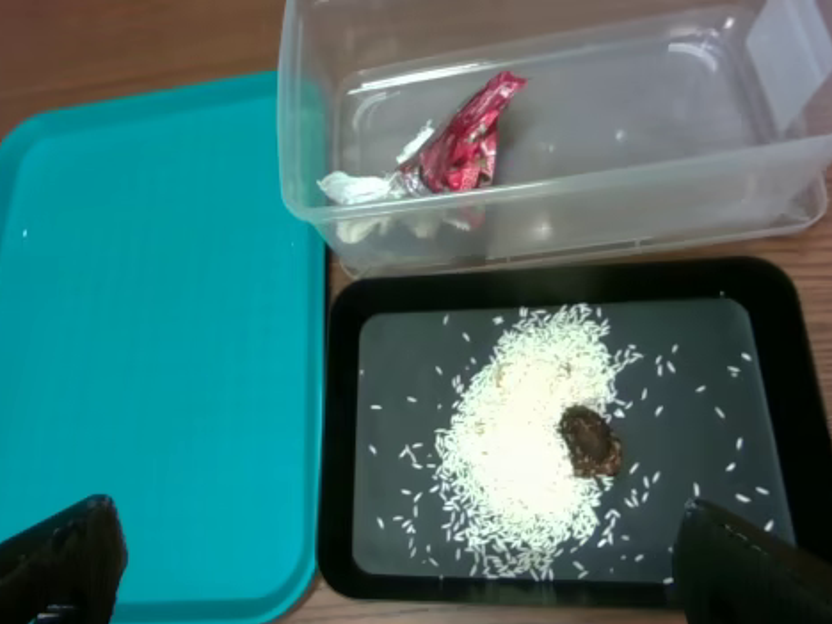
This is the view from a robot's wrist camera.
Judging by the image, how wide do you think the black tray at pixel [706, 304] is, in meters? 0.190
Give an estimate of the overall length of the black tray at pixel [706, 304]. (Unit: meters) 0.274
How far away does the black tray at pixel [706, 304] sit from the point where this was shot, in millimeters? 361
